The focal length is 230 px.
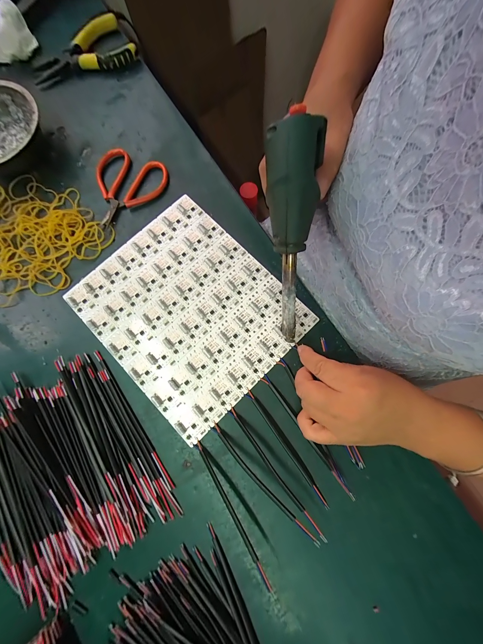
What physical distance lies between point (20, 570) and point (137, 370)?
0.21 meters

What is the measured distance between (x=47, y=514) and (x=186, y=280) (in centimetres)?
28.1

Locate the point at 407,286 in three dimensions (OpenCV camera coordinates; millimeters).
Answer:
(125, -26, 171)

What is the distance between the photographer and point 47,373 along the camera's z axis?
25.8cm

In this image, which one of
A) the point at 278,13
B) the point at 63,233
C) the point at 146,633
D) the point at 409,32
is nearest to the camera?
the point at 409,32

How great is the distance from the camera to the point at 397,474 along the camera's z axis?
226mm

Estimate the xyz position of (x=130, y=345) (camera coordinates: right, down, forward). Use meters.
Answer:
(-0.131, 0.029, 0.265)

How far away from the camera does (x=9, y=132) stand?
0.31 meters

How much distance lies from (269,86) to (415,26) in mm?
812

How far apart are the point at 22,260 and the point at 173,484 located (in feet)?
1.06

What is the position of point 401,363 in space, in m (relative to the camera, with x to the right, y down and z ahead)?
(0.181, 0.048, 0.254)

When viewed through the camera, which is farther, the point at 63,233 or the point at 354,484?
the point at 63,233

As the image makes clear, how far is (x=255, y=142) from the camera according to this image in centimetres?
83.4

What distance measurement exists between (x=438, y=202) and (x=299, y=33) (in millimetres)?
921

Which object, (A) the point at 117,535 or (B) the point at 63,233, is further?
(B) the point at 63,233

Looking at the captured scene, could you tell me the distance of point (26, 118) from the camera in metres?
0.31

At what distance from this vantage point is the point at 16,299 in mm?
279

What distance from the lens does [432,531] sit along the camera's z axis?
0.706 feet

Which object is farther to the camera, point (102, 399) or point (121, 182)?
point (121, 182)

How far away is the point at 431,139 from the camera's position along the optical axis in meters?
0.15

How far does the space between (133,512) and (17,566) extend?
0.12m

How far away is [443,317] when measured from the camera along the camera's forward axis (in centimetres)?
15.9

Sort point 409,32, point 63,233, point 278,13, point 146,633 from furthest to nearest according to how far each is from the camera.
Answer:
1. point 278,13
2. point 63,233
3. point 146,633
4. point 409,32
